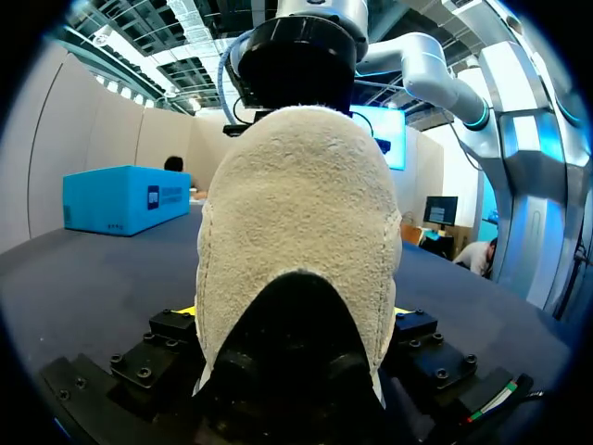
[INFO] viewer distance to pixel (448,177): 2.35 meters
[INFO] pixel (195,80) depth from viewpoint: 3.39 meters
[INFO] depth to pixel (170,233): 0.36 meters
